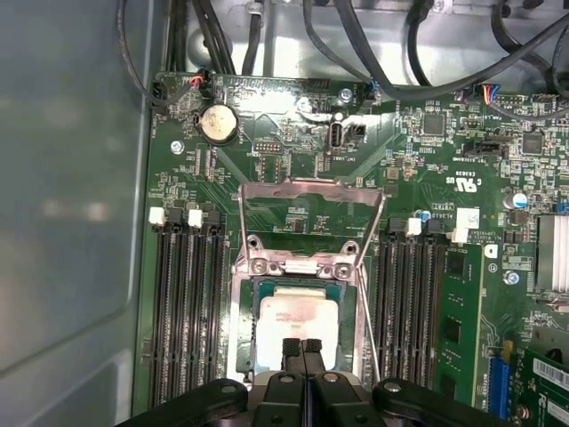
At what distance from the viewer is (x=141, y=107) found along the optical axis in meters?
0.195

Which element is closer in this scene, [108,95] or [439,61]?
[108,95]

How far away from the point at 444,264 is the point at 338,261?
0.187 feet

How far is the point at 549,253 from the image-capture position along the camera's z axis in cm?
19.1

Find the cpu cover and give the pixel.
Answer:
[311, 186]

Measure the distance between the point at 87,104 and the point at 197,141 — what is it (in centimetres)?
6.6

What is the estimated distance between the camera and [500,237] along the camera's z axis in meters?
0.200

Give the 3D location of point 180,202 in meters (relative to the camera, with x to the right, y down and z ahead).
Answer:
(-0.058, -0.009, 0.201)

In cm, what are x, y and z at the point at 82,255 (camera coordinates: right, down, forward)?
(-8.3, 1.6, 14.6)

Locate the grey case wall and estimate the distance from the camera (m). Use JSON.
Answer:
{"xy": [71, 178], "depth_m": 0.136}

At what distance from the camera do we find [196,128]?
0.200 metres

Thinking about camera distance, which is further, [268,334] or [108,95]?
[268,334]

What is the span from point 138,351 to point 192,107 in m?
0.142

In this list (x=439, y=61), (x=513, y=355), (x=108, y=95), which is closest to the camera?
(x=108, y=95)

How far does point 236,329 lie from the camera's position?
19.7cm

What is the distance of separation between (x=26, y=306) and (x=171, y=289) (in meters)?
0.087

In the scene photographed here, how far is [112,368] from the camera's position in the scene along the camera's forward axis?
182 mm

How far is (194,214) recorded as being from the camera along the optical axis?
0.602 feet

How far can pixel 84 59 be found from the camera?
5.49 inches
